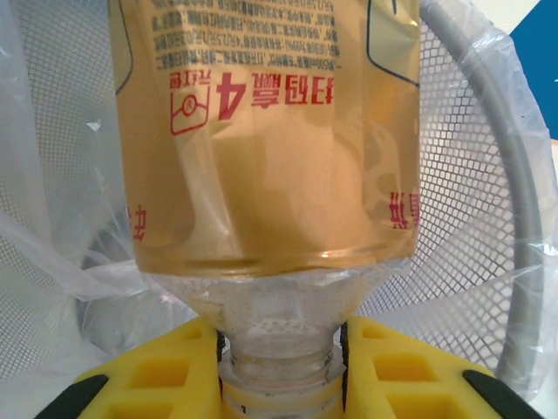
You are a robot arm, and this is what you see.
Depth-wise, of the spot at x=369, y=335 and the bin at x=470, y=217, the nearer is the spot at x=369, y=335.
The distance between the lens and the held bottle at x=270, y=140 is 6.2 centimetres.
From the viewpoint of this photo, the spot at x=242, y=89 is 6.0 centimetres away.
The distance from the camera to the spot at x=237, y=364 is 7.3 centimetres.
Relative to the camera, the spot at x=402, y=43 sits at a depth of 7.1 centimetres.
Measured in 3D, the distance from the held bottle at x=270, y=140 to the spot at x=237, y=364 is 4.7 centimetres.
